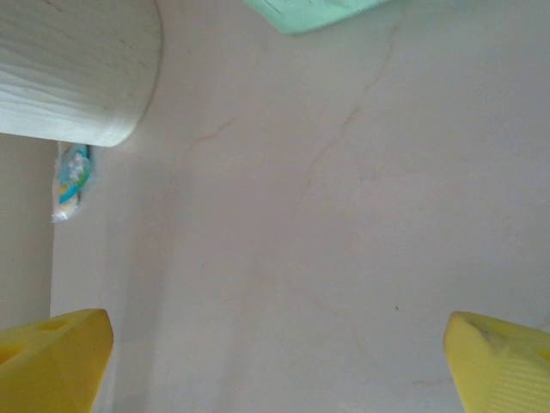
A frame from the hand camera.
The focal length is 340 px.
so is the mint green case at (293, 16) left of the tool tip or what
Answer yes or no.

No.

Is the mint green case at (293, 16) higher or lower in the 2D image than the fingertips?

Higher.

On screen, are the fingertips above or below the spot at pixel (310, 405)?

Above.

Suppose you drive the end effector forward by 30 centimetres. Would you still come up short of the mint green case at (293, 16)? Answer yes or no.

No.

